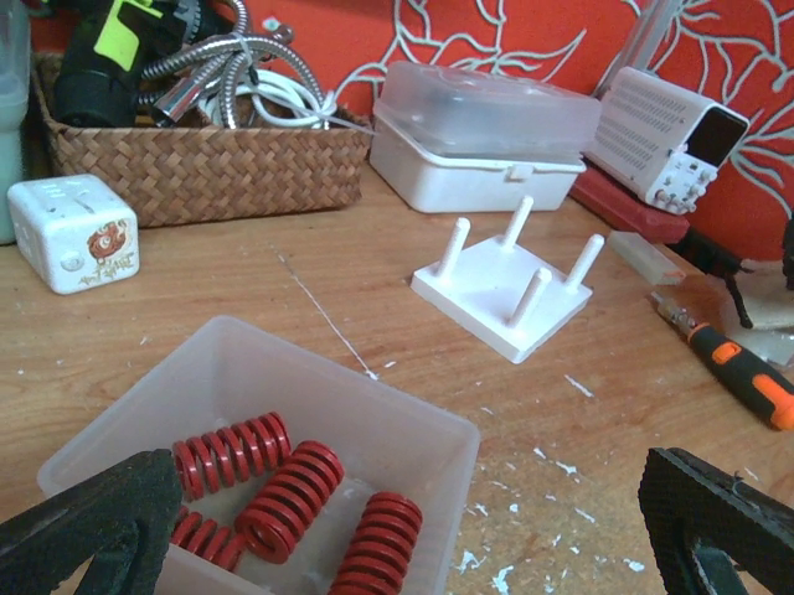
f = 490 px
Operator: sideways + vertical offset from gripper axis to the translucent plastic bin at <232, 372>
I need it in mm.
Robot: 94 millimeters left and 72 millimeters down.
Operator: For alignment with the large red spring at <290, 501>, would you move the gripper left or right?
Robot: Left.
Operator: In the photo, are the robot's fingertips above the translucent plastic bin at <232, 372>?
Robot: No.
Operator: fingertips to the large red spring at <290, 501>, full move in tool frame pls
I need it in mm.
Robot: 54 millimeters left, 103 millimeters down and 86 millimeters forward.
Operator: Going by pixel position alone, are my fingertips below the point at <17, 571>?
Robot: No.
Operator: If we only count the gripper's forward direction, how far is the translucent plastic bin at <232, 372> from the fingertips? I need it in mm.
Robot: 142 millimeters.
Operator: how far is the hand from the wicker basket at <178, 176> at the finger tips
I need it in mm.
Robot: 363 millimeters.
